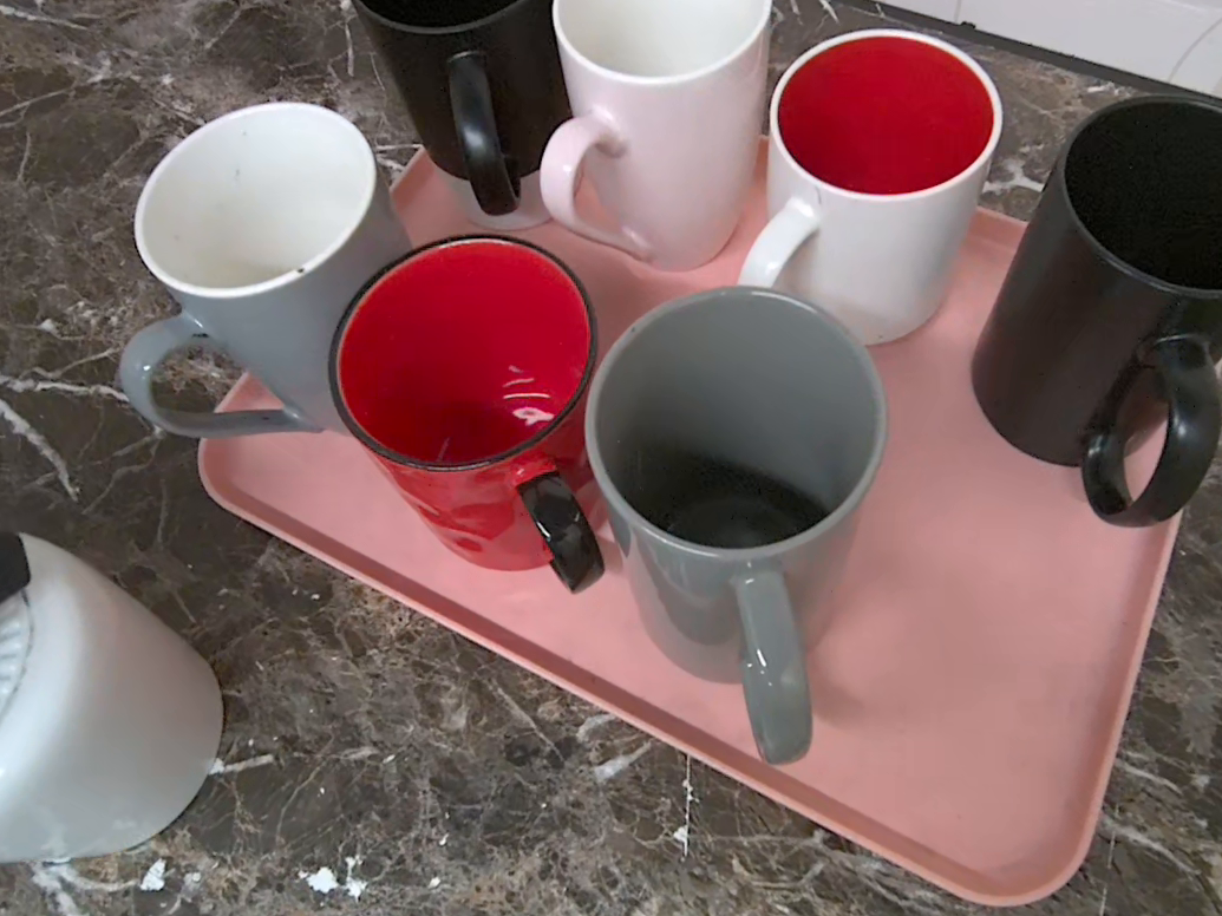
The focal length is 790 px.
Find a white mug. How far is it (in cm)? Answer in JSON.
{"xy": [660, 0], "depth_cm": 31.5}
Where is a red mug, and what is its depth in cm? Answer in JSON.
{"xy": [463, 339], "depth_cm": 30.0}
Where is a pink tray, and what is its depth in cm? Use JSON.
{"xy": [982, 645], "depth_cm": 30.0}
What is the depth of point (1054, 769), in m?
0.281
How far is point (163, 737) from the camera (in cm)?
27.0
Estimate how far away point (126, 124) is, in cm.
43.9
